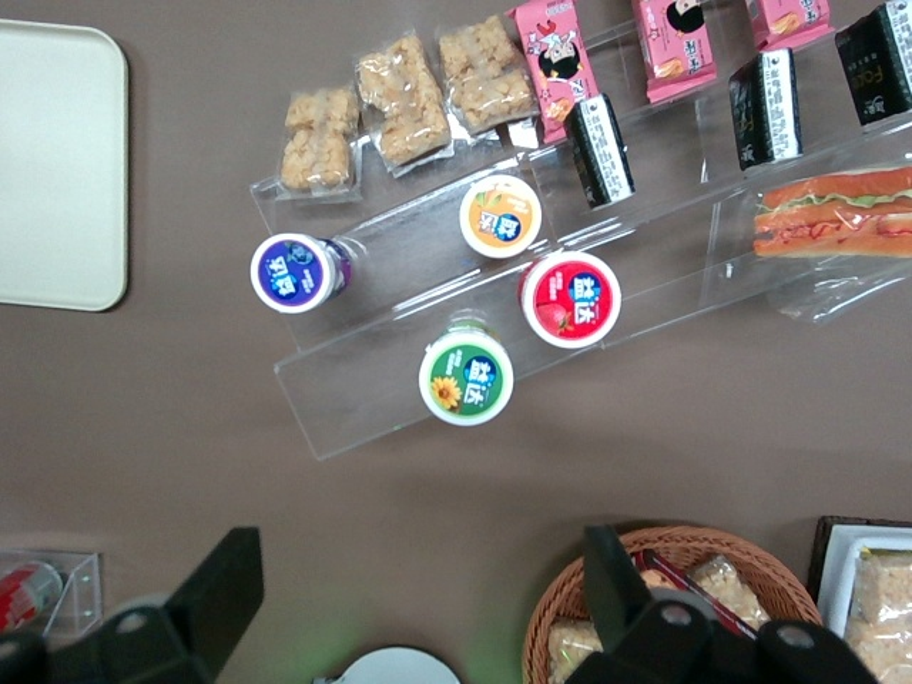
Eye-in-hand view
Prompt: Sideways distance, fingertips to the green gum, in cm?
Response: right 1.1

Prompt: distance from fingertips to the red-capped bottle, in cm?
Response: 18.6

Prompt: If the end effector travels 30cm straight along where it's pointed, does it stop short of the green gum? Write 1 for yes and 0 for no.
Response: 0

